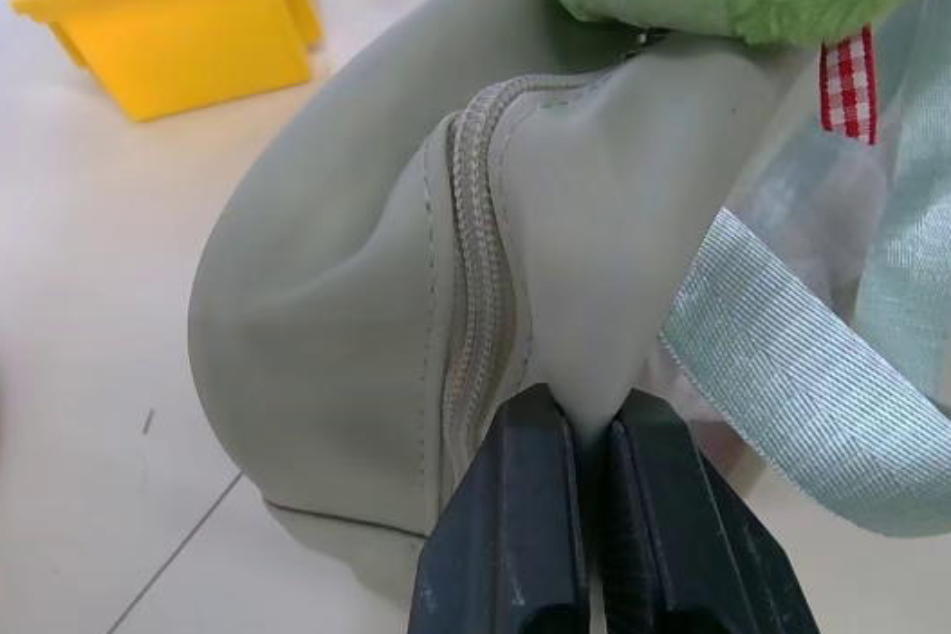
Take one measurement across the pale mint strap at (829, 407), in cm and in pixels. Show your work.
True size ≈ 2.2 cm
Edges: (779, 468), (876, 352)
Apparent size = sqrt((876 - 779)^2 + (468 - 352)^2) = 151 px
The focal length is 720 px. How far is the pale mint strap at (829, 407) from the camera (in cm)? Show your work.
Depth = focal length * true size / apparent size = 720 * 2.2 / 151 = 10.5 cm
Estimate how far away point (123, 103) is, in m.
0.366
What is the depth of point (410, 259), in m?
0.100
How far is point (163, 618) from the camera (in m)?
0.231
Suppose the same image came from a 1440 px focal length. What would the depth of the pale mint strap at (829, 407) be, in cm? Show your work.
Depth = focal length * true size / apparent size = 1440 * 2.2 / 151 = 21.0 cm
